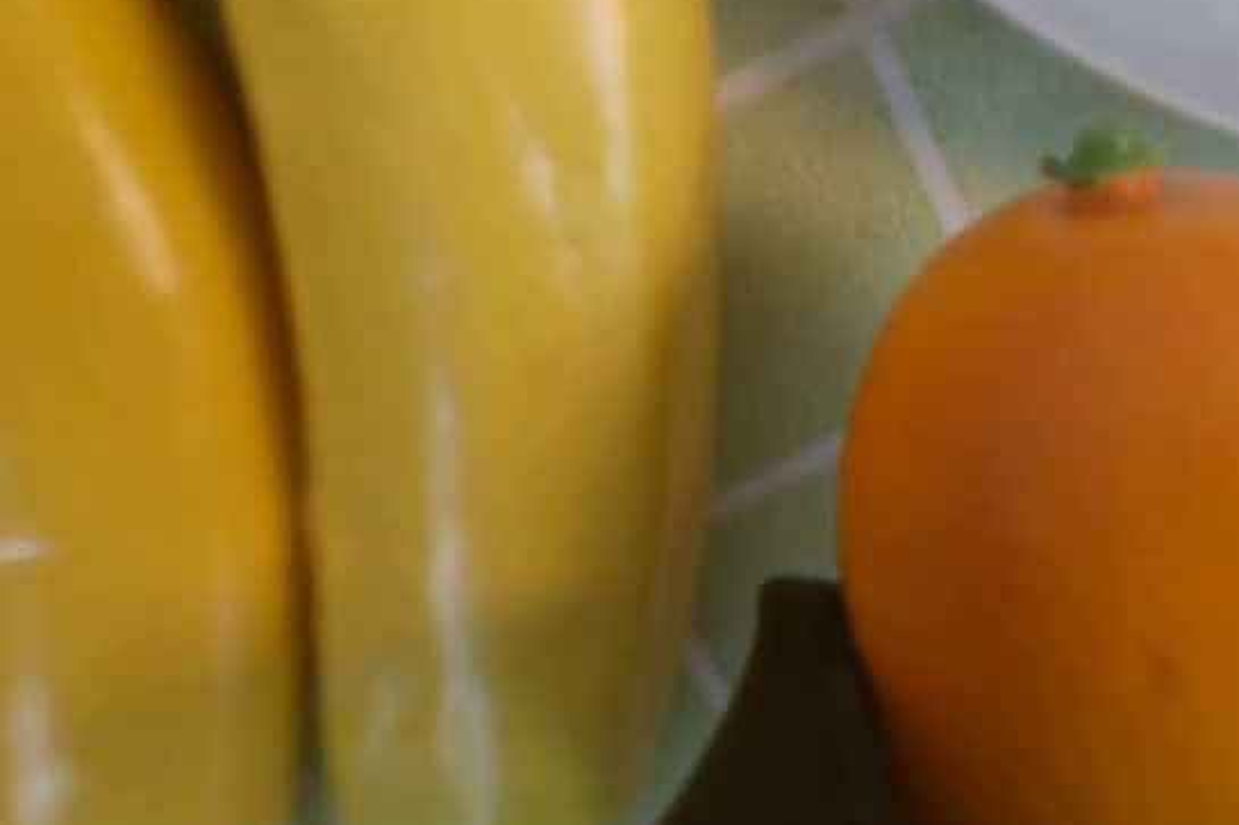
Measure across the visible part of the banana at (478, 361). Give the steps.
Real size ≈ 3.4 cm
Opposite edges: (305, 393), (714, 319)
Size in pixels = √((714 - 305)² + (393 - 319)²) = 416 px
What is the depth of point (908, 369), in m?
0.09
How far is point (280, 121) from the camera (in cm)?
10.0
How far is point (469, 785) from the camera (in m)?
0.12
